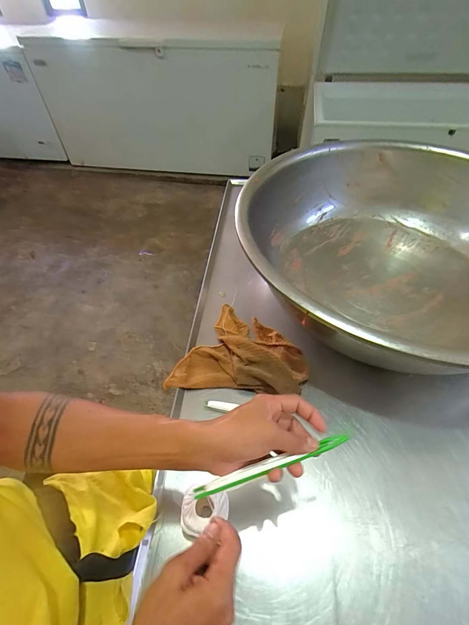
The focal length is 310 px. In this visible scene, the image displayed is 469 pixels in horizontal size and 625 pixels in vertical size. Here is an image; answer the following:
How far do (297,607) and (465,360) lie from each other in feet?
1.408

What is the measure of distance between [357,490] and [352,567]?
10.6 centimetres

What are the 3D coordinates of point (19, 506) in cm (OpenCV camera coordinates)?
(-23.8, 21.5, 34.0)

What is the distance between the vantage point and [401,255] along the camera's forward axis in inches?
35.99

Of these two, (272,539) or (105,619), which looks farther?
(272,539)

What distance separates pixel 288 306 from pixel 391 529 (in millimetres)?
441

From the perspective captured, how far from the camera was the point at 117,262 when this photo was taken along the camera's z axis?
2.157m

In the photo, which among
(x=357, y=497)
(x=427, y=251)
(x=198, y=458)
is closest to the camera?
(x=198, y=458)

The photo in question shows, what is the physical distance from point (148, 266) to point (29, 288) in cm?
80.0

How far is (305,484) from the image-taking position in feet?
1.749

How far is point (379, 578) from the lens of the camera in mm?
452

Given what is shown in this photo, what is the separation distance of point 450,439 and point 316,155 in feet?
2.637

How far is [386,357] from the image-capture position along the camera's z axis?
0.587 m

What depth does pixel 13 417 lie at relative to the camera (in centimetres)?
32.2

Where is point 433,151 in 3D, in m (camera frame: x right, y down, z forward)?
(0.565, -0.457, 0.872)

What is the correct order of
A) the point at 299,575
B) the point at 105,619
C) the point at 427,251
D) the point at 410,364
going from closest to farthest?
the point at 105,619 < the point at 299,575 < the point at 410,364 < the point at 427,251

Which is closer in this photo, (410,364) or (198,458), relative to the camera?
(198,458)

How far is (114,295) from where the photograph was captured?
2043 millimetres

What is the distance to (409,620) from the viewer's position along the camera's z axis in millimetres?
422

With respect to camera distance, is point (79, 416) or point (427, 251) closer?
point (79, 416)

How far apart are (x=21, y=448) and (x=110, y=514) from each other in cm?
20.3

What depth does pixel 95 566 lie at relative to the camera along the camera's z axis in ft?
1.213

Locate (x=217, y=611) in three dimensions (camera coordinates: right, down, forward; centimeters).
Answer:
(-1.5, 26.8, 27.5)
